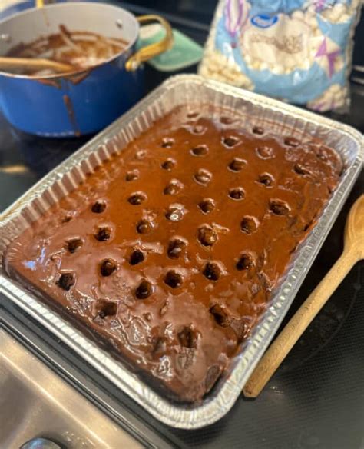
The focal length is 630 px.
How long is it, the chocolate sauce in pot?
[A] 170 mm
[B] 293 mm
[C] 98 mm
A
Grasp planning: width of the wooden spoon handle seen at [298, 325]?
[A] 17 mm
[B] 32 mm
A
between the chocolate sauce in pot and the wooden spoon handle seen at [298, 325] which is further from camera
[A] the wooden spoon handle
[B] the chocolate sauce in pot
B
